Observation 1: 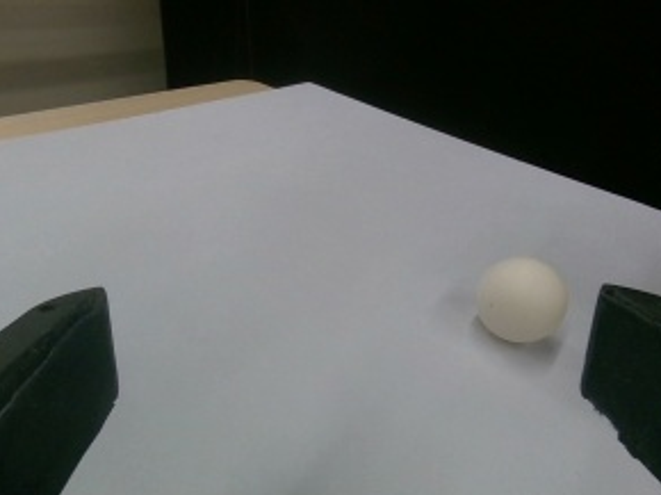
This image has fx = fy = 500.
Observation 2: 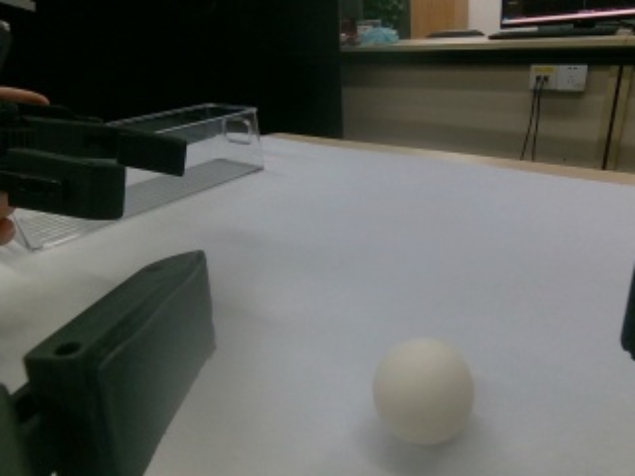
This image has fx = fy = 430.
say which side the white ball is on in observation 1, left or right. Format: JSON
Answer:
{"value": "right"}
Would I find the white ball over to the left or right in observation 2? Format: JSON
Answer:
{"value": "right"}
